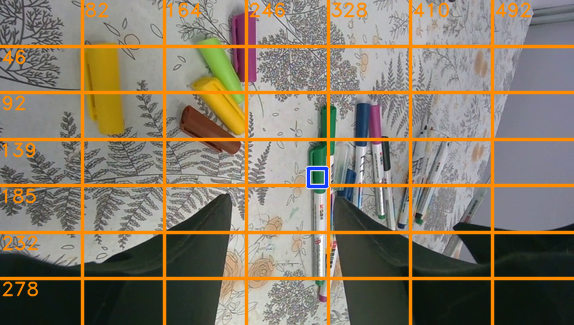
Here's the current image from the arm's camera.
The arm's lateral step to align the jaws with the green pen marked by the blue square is 0.03 m right.
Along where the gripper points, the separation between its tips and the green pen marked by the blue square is 0.07 m.
